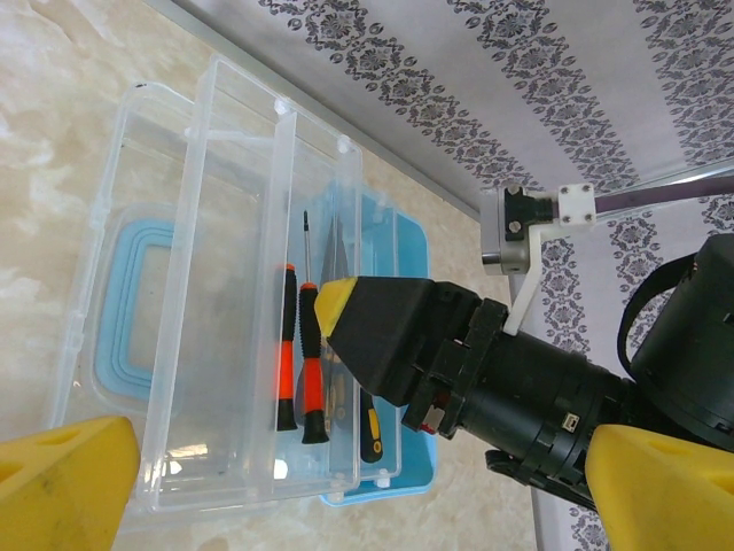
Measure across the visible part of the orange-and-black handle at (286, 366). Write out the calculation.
True size: about 9.3 cm
Opposite edges: (286, 265), (286, 429)
Size in pixels = 429 - 265 = 164 px
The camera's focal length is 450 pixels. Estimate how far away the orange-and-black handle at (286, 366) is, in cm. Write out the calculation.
Distance = focal length * true size / size in pixels = 450 * 9.3 / 164 = 25.5 cm
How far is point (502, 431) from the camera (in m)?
0.195
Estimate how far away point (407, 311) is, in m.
0.208
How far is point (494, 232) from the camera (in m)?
0.217
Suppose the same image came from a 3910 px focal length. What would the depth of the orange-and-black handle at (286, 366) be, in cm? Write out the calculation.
Distance = focal length * true size / size in pixels = 3910 * 9.3 / 164 = 221.7 cm
